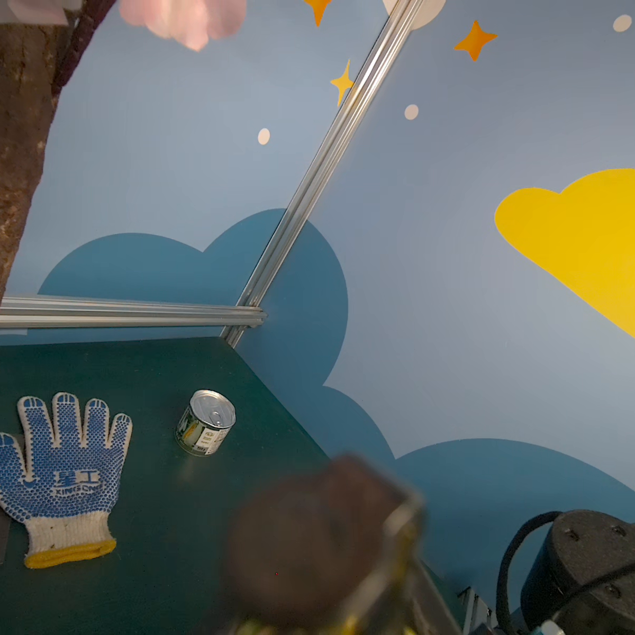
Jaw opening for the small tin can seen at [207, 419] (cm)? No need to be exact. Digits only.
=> 7
